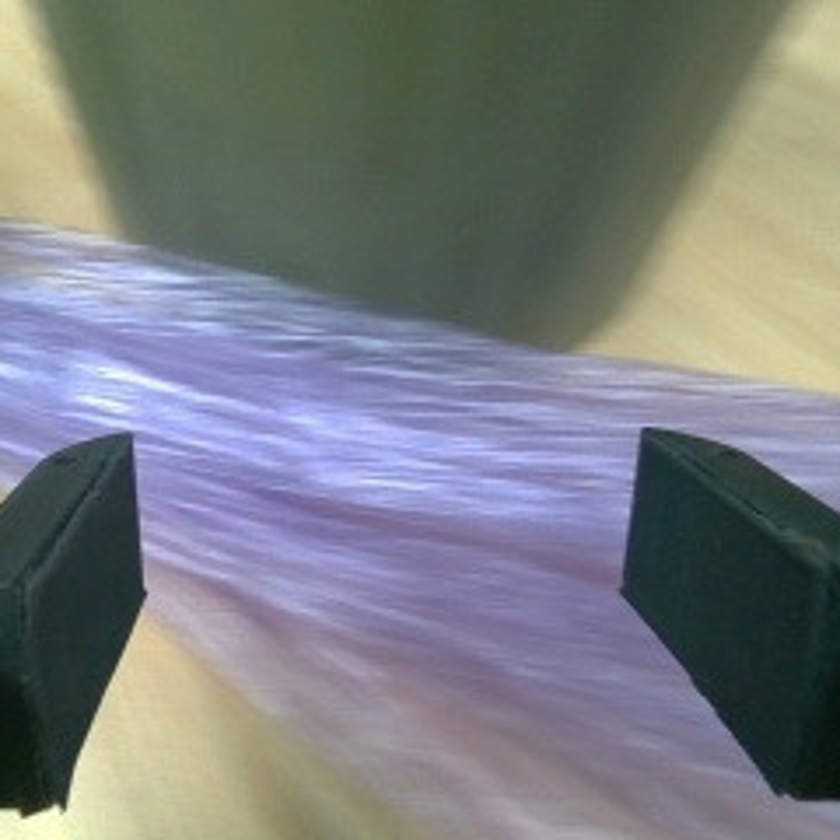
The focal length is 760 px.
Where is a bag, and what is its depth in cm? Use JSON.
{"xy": [365, 435], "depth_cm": 17.5}
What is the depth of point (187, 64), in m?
0.137
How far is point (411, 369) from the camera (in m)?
0.181
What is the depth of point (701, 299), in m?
0.208
